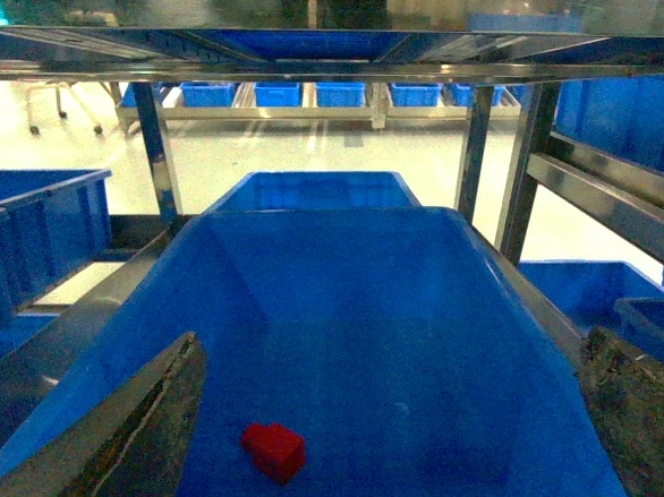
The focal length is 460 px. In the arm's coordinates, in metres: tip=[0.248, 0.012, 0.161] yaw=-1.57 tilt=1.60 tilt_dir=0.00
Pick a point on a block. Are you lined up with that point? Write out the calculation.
Block: at (273, 451)
Spot straight below the gripper: below the image
Gap right in the image ≈ -0.078 m
Gap up in the image ≈ 0.188 m
Image right, in the arm's axes = (cos(yaw), sin(yaw)) = (cos(-1.57), sin(-1.57)) = (0.001, -1.000)
Image up, in the arm's axes = (-sin(yaw), cos(yaw)) = (1.000, 0.001)
Move = gap right × image right + gap up × image up = -0.078 × (0.001, -1.000) + 0.188 × (1.000, 0.001) = (0.188, 0.078) m
New position = tip + move = (0.248, 0.012) + (0.188, 0.078) = (0.436, 0.090) m
Distance to move = √(0.188² + 0.078²) = 0.204 m
Lined up (within 0.02 m)? 0.204 ≥ 0.02, so no
